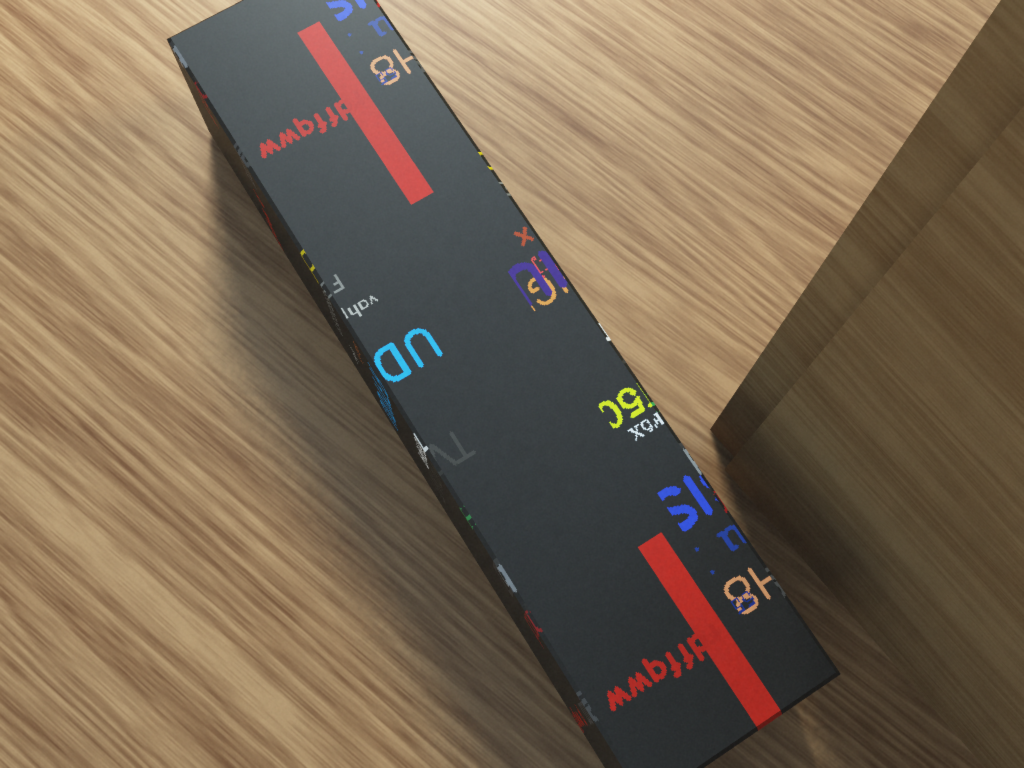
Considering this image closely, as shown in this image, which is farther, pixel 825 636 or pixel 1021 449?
pixel 825 636

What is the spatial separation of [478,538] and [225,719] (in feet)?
0.237

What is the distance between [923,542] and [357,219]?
0.121m

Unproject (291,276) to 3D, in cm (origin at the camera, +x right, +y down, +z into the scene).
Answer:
(-5.1, -2.5, 27.8)

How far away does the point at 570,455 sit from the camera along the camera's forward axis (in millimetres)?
225

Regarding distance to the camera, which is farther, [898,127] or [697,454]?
[898,127]

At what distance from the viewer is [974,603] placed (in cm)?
20.0

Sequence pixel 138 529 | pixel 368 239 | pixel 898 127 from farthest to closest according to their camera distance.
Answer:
pixel 898 127 → pixel 138 529 → pixel 368 239

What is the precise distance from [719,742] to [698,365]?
0.092 m

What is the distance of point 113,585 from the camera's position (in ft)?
0.842

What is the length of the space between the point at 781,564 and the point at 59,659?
0.506ft

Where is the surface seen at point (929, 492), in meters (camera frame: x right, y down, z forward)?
(0.065, 0.017, 0.187)

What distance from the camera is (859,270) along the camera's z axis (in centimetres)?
16.9

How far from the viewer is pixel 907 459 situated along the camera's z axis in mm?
186

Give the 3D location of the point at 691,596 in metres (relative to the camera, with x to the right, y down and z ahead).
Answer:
(0.032, 0.038, 0.217)

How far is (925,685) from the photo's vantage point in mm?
247

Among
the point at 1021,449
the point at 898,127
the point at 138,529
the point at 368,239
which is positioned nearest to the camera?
the point at 1021,449

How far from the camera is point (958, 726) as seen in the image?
0.246 m

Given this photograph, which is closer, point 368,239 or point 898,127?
point 368,239

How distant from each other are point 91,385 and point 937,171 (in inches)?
7.67

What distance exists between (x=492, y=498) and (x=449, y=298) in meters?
0.040

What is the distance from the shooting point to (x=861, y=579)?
0.238 m

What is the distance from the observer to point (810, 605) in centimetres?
25.8
